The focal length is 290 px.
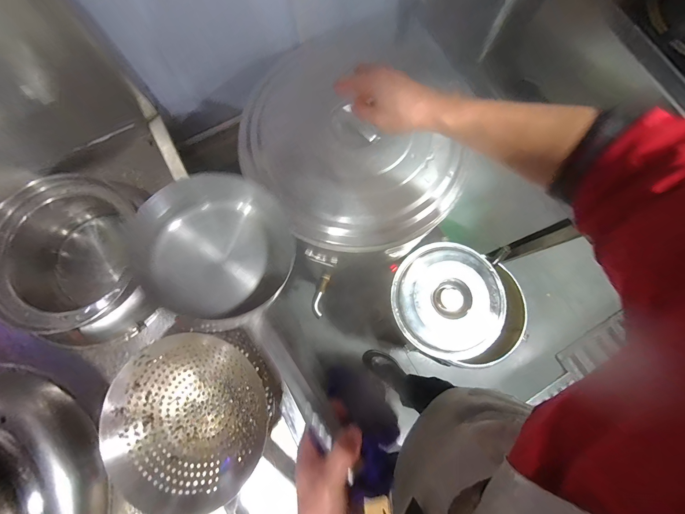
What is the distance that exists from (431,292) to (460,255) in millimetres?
154

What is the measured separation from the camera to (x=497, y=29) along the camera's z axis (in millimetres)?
634

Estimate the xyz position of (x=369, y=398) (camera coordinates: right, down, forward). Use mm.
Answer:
(119, 631, 1306)

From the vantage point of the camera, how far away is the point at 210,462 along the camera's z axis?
54.7 centimetres

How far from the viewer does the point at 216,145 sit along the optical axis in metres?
0.916

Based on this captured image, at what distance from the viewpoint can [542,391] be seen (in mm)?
1364

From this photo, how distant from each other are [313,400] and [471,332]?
668mm

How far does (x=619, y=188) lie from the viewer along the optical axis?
0.272 m

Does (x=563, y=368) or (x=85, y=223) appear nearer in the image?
(x=85, y=223)

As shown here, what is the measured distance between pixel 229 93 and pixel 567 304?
1.678m

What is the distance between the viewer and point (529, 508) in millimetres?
237

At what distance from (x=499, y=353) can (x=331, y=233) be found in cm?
66.3

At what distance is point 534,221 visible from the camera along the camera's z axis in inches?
36.76

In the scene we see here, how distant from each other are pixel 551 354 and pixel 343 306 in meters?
1.051

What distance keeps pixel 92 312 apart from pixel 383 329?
3.478ft

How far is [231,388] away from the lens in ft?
1.889

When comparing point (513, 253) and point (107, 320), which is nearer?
point (107, 320)

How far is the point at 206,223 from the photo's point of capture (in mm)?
378

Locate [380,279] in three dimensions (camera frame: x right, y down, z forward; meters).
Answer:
(0.171, 0.102, 1.317)

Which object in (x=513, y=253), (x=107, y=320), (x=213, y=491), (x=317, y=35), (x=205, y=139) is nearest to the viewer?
(x=213, y=491)

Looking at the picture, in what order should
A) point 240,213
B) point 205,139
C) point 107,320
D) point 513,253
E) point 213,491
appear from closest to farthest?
point 240,213, point 213,491, point 107,320, point 205,139, point 513,253

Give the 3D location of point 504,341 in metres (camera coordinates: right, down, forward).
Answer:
(0.497, 0.260, 0.897)

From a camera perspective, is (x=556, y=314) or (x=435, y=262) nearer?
(x=435, y=262)
